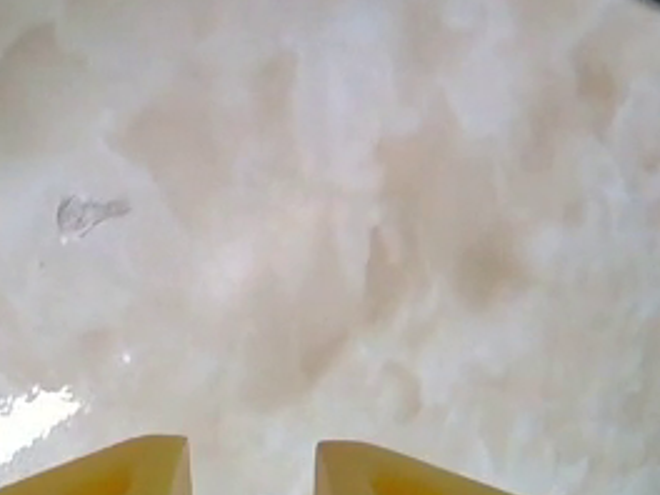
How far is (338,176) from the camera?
20.1cm

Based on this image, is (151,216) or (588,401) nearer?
(151,216)

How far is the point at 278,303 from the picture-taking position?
19.1cm

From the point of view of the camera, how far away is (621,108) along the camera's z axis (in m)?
0.290

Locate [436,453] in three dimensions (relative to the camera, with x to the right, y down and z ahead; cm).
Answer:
(2.4, 4.6, 23.5)

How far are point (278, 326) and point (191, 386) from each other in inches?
0.90

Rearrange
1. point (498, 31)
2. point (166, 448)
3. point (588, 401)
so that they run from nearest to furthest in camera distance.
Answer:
point (166, 448), point (498, 31), point (588, 401)

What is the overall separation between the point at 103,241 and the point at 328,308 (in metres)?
0.058

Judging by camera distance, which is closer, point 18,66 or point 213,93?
point 18,66

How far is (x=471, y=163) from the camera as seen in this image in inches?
9.28

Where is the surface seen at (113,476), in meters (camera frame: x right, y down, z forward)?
(-0.018, 0.019, 0.083)

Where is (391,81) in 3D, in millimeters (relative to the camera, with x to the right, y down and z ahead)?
(13, -36, 211)

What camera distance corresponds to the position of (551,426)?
0.896 feet

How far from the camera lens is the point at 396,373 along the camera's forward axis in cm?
22.1

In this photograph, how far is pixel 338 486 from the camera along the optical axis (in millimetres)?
82

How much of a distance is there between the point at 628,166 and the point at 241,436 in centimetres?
16.1

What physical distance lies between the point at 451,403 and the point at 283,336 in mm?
61

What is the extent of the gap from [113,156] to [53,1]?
0.027 meters

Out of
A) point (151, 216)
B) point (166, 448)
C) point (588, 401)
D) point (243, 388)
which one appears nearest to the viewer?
point (166, 448)

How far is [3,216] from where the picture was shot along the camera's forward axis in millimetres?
146

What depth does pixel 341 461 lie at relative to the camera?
8.7 centimetres

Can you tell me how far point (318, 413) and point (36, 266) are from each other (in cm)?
7.4

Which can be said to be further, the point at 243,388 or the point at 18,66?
the point at 243,388
